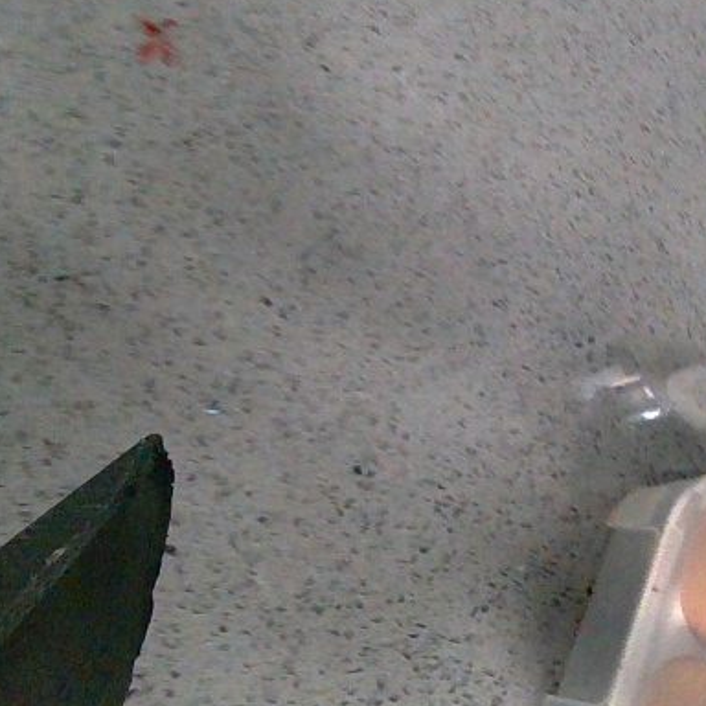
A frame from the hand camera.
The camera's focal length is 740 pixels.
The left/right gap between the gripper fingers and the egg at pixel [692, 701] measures 6 centimeters right.
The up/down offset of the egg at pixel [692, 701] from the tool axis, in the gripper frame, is 9 centimeters down.
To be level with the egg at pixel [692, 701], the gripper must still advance 2 centimeters.
